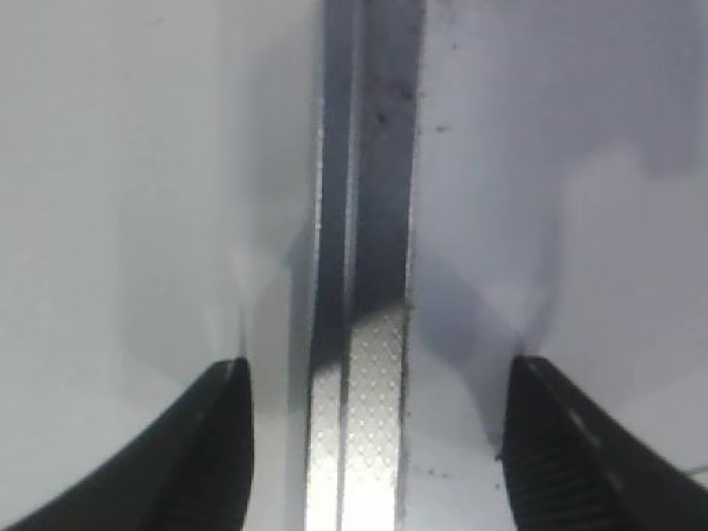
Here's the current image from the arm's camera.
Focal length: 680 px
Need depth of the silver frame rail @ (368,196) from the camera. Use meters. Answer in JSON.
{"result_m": 0.121}
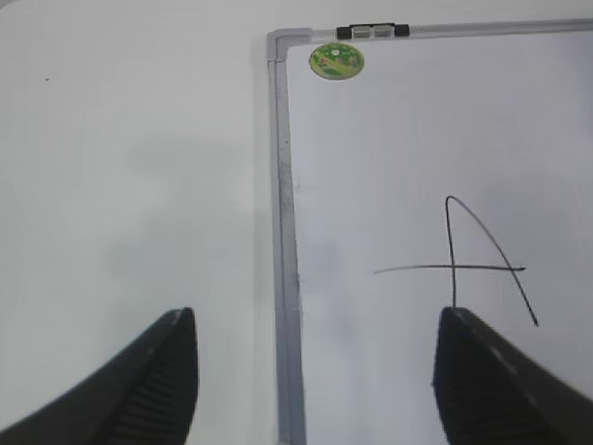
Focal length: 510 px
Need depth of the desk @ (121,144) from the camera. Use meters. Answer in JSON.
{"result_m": 0.461}
